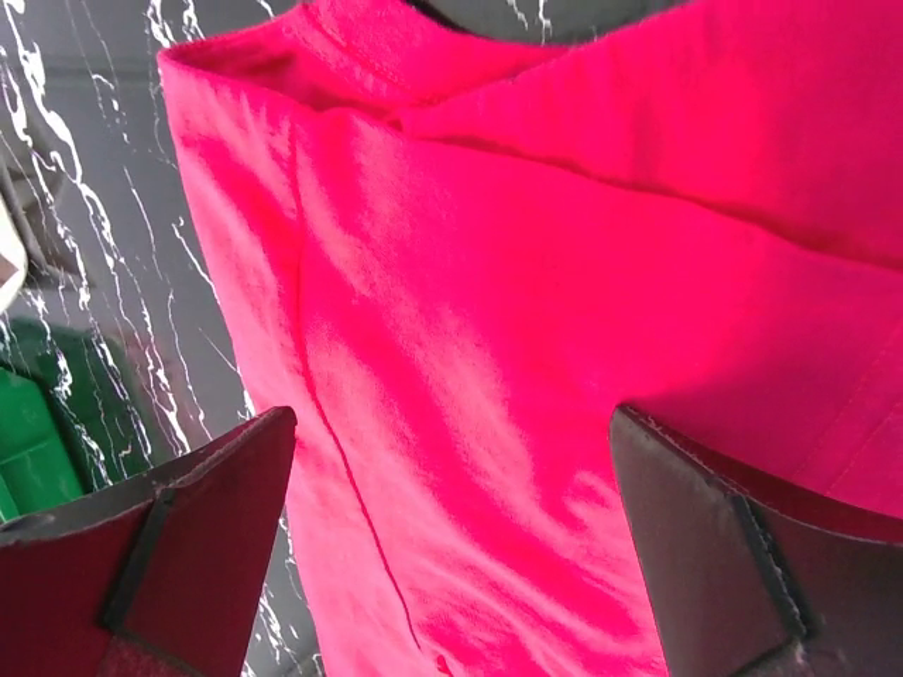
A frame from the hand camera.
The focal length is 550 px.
Input: The red cloth at pixel [474, 243]: how far in front of the fingers, along the direction the hand points? (Unit: cm)
Output: 3.0 centimetres
Input: How far do I shift left or right to line up with the red cloth at pixel [474, 243]? (Unit: cm)
Output: right 0.6 centimetres
